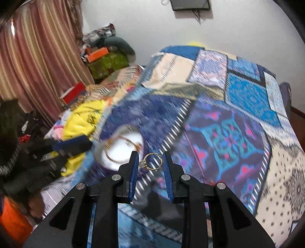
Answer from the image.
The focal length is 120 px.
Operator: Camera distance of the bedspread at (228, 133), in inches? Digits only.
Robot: 7.3
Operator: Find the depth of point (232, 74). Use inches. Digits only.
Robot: 16.1
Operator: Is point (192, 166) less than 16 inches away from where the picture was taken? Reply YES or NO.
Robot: YES
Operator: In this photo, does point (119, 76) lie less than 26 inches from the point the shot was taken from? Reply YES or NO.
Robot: NO
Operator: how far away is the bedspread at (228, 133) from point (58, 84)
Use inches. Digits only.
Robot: 75.4
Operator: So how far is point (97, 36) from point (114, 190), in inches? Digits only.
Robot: 71.1
